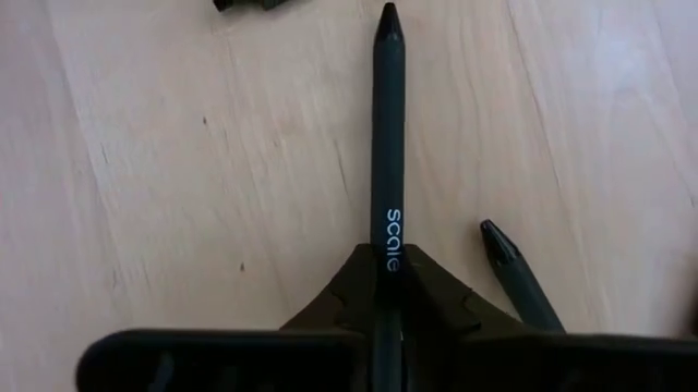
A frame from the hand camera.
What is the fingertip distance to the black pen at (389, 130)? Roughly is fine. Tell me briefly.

The black pen at (389, 130) is located 4cm from the end effector's fingertips.

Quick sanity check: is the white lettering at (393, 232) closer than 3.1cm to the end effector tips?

yes

